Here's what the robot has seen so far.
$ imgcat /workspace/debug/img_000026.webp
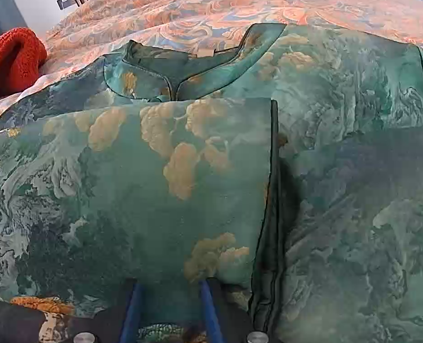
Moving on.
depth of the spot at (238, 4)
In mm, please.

587

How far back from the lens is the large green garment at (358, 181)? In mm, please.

129

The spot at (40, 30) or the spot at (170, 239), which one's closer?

spot at (170, 239)

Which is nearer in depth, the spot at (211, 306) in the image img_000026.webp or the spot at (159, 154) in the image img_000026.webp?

spot at (211, 306) in the image img_000026.webp

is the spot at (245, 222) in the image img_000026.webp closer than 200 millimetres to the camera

Yes

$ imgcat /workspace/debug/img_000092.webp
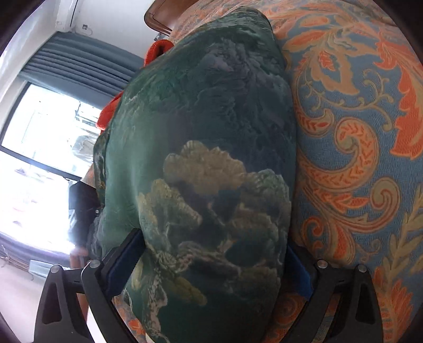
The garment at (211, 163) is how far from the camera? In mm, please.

73

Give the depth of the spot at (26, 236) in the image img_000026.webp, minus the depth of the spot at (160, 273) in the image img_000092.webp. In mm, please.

37

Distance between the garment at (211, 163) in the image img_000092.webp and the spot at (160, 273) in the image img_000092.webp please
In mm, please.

63

